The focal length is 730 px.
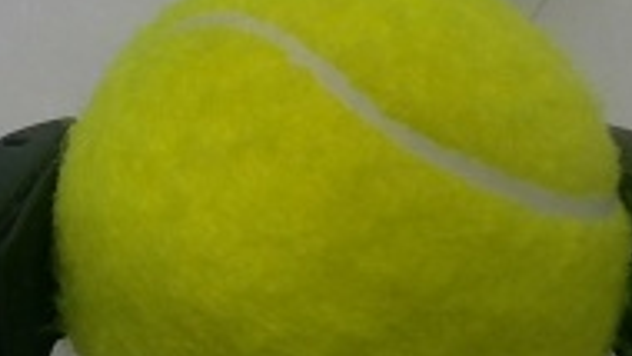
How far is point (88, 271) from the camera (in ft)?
0.206

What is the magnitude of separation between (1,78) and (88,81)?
0.020m

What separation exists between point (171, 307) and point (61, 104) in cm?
10.2

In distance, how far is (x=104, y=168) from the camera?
0.060m

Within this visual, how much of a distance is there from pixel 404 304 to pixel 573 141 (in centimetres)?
2.0

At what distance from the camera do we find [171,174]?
0.181 feet

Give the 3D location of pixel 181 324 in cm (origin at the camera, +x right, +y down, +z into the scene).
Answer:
(-1.1, 1.1, 5.6)

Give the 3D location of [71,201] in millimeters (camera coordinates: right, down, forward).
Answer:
(-23, 2, 65)

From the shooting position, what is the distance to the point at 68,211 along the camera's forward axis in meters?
0.066

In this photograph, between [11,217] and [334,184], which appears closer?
[334,184]

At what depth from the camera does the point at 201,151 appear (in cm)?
5.5

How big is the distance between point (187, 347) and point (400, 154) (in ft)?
0.073

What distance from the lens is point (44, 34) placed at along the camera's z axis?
0.157 meters

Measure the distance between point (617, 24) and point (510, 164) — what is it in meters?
0.115

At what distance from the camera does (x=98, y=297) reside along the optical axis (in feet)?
0.203

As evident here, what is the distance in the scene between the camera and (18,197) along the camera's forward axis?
0.247 ft

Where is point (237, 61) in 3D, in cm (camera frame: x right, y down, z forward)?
(-0.6, -0.9, 5.5)

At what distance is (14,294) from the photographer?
7.0 centimetres
